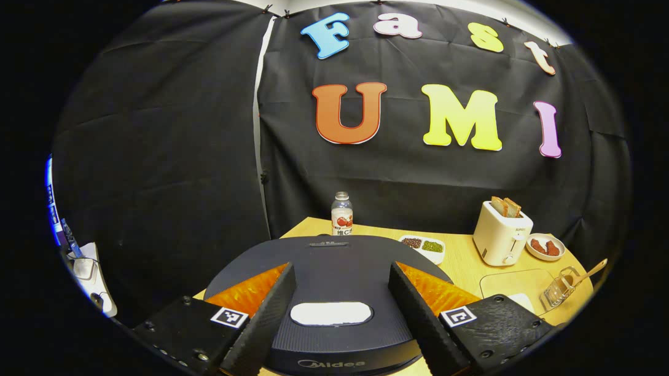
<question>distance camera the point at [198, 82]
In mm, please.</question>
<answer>551 millimeters from the camera.</answer>
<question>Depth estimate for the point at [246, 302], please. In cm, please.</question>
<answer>Somewhere near 8.6 centimeters.</answer>
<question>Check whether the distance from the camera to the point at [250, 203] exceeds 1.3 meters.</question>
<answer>No.</answer>
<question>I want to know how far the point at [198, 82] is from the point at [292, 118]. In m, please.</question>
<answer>Around 0.486 meters.</answer>
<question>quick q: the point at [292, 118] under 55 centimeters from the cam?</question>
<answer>No.</answer>
